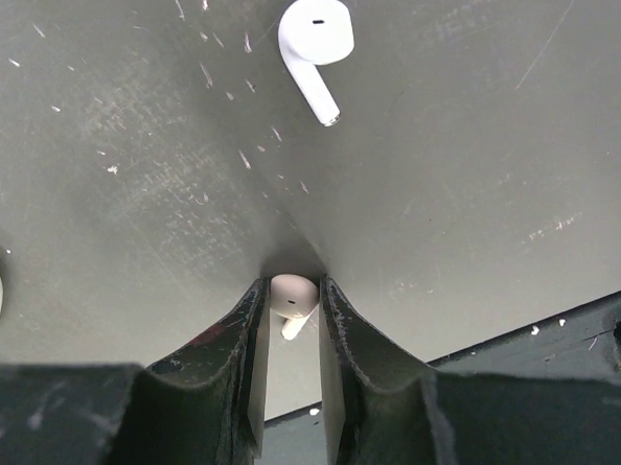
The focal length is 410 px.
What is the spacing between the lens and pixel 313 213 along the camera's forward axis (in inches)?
5.26

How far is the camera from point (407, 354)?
8.3 cm

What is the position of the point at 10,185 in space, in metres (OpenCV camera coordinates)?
(-0.095, -0.015, 0.128)

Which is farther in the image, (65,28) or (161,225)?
(161,225)

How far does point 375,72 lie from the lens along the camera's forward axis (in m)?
0.109

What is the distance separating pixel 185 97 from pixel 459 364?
148mm

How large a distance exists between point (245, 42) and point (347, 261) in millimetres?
77

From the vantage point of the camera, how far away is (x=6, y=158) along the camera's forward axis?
12.2 cm

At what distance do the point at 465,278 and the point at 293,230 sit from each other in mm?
65

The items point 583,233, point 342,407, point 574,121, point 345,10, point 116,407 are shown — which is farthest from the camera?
point 583,233

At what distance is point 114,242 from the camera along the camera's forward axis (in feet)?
0.458

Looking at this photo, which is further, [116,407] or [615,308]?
[615,308]

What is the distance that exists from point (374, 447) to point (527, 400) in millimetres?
31

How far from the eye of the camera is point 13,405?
0.032 metres

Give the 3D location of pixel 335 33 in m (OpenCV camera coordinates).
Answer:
(0.006, -0.046, 0.094)

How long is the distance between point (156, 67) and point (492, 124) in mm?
95

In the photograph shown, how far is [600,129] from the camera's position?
0.387 feet

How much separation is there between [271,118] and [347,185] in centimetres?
3.1

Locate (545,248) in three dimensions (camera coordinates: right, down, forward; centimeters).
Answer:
(8.1, 0.5, 14.1)

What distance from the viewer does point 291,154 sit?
0.122 metres

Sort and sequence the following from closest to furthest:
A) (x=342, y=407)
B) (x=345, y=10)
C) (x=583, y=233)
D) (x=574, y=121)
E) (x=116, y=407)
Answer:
(x=116, y=407)
(x=342, y=407)
(x=345, y=10)
(x=574, y=121)
(x=583, y=233)

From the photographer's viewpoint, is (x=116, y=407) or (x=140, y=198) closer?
(x=116, y=407)

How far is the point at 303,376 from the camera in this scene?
0.179 meters
